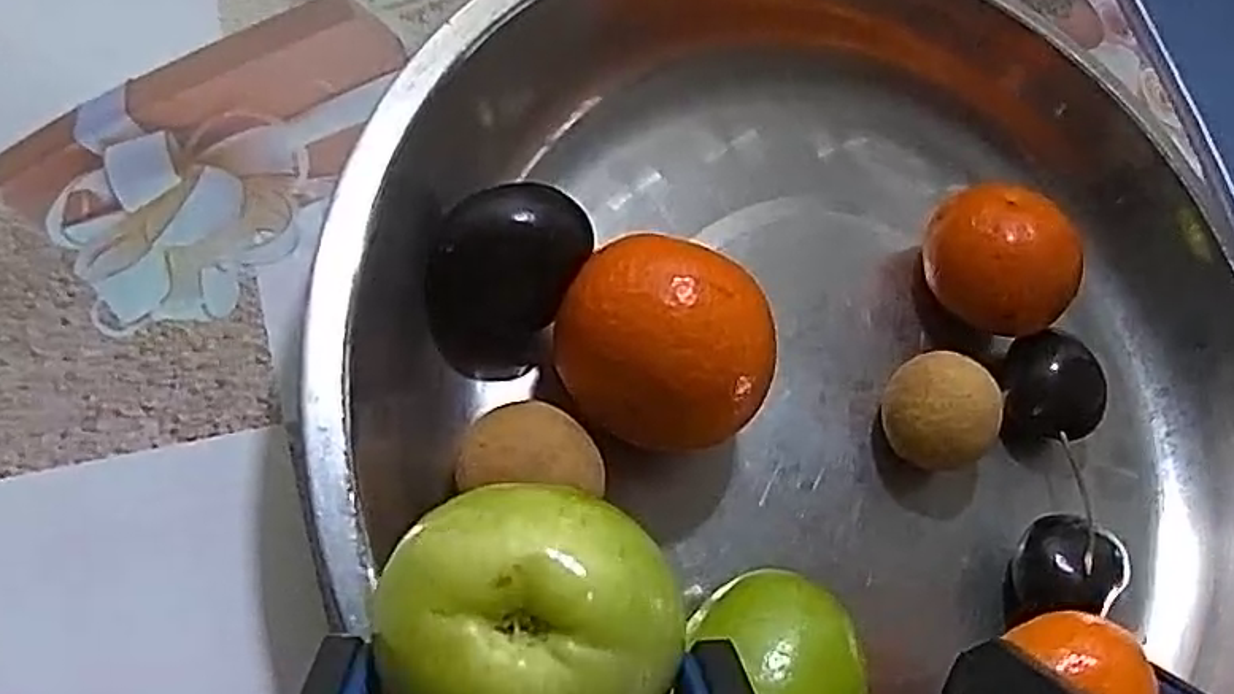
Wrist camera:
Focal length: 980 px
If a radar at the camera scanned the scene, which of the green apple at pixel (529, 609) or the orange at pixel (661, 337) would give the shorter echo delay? The green apple.
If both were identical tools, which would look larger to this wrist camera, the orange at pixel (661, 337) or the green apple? The green apple.
